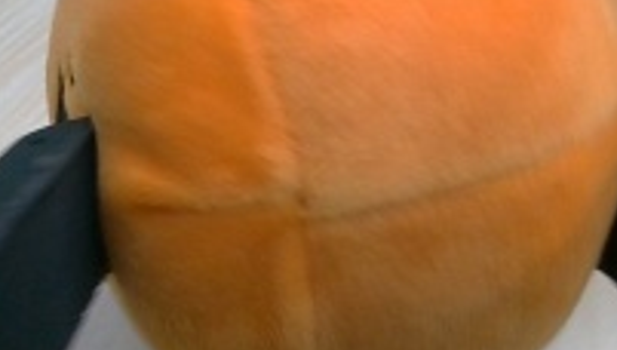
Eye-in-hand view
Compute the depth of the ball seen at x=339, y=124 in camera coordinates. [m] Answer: About 0.070 metres from the camera.
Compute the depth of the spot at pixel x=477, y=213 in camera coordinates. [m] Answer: About 0.072 metres from the camera.
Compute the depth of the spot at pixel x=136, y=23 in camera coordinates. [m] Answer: About 0.075 metres from the camera.
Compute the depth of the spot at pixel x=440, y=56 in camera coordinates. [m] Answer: About 0.071 metres from the camera.
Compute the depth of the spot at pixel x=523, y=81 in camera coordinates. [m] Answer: About 0.073 metres from the camera.
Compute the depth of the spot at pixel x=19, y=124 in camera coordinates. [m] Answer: About 0.220 metres from the camera.
